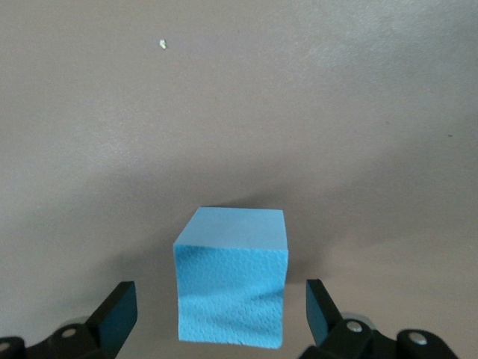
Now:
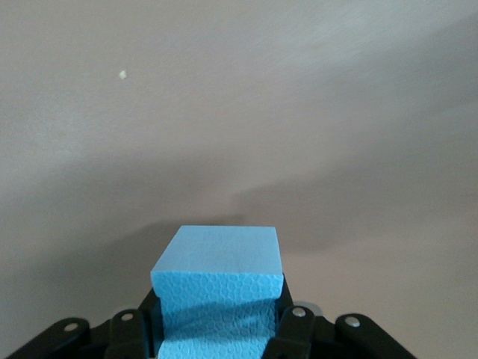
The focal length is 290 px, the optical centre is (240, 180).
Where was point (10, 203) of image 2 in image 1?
[58, 209]
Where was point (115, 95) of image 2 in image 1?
[158, 69]
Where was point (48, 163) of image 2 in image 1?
[92, 160]
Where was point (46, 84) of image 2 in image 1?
[82, 67]
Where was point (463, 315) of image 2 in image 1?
out of view
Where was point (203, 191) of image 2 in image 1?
[272, 178]
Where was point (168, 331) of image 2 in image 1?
moved
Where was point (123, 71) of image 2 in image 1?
[162, 40]
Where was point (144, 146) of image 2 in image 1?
[197, 129]
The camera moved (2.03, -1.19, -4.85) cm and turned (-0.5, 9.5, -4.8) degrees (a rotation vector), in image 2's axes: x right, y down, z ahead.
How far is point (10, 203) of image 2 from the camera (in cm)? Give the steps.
Match in image 1: (58, 209)
Lens distortion: small
Without the rotation = (58, 209) rotated by (0.5, -9.5, 4.8) degrees = (-19, 191)
Shift in x = -19 − 10 = -29 px
Pixels from centre = -19 − 240 = -259 px
Depth = (focal length × move right − pixels from centre × move ahead) ÷ shift = (290 × 2.03 − (-259) × (-4.85)) ÷ (-29) = (588.7 − 1256.15) ÷ (-29) = -667.45 ÷ (-29) = 23.0 cm
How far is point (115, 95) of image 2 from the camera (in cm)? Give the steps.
Match in image 1: (158, 69)
Lens distortion: small
Without the rotation = (158, 69) rotated by (0.5, -9.5, 4.8) degrees = (113, 50)
Shift in y = 50 − 95 = -45 px
Pixels from centre = 50 − 180 = -130 px
Depth = (focal length × move down − pixels from centre × move ahead) ÷ shift = (290 × (-1.19) − (-130) × (-4.85)) ÷ (-45) = (-345.1 − 630.5) ÷ (-45) = -975.6 ÷ (-45) = 21.7 cm
